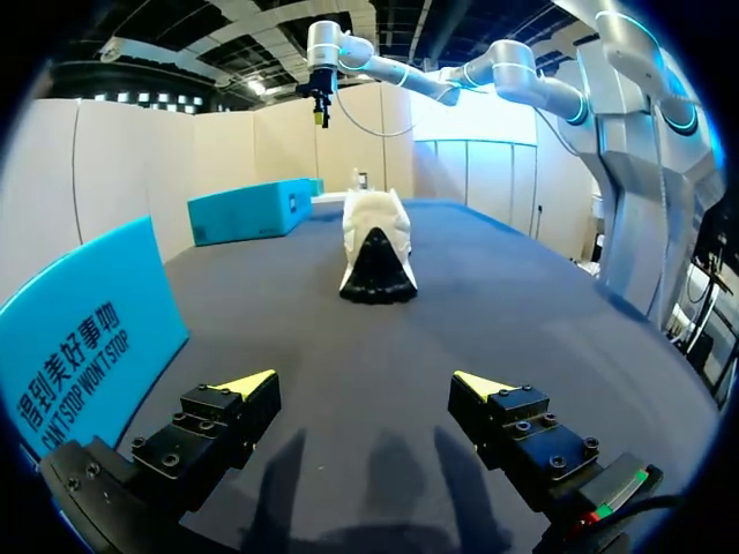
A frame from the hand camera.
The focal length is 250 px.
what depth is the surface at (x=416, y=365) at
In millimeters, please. About 188 mm from the camera.
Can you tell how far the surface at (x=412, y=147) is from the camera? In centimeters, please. Around 207.5 cm.
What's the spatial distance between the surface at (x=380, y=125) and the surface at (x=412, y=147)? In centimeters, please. Close to 39.2 cm.
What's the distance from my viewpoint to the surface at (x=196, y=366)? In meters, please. The surface at (x=196, y=366) sits about 0.180 m away.
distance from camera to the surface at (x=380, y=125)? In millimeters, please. Around 2040 mm.
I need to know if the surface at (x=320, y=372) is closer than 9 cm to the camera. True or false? False
